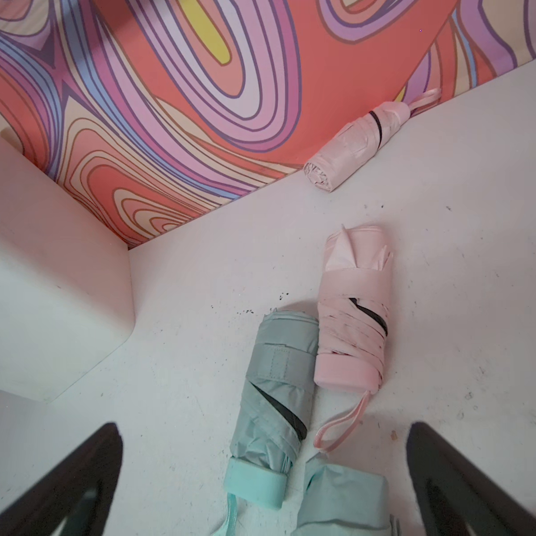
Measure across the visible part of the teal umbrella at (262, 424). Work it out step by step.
Physical size ~ 6.5 cm
Endpoints: (237, 419), (306, 434)
Size in the image = sqrt((306 - 237)**2 + (434 - 419)**2) = 71 px
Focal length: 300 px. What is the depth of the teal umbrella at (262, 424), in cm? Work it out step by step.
Distance from the camera = focal length * physical size / size in the image = 300 * 6.5 / 71 = 27.5 cm
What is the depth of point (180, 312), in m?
0.451
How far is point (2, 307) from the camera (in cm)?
36.5
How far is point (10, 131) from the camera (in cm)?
51.2
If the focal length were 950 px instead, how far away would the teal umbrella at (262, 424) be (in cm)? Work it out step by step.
Distance from the camera = focal length * physical size / size in the image = 950 * 6.5 / 71 = 87.0 cm
